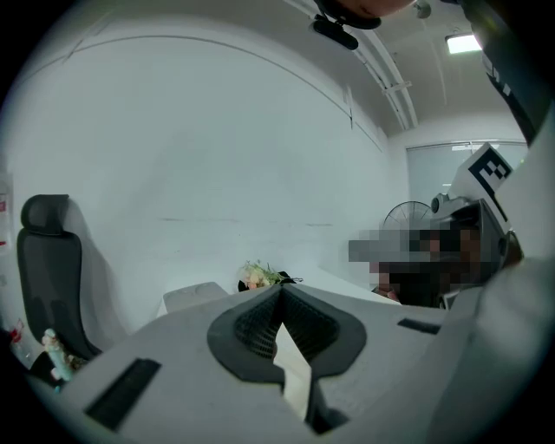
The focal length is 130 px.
Please tell me the depth of the flowers near (260, 276) as seen from the camera. Give it in meters. Answer: 0.549m.
Please determine how far apart the flowers near (260, 276) and the spot at (158, 235) are. Give it in meters. Answer: 0.468m.
I'm wondering how far the spot at (266, 261) is from the spot at (307, 126). Give it in meters. Answer: 0.905m.
Using depth, how far is the spot at (293, 252) from the spot at (245, 254) (meters)? Answer: 0.292m.
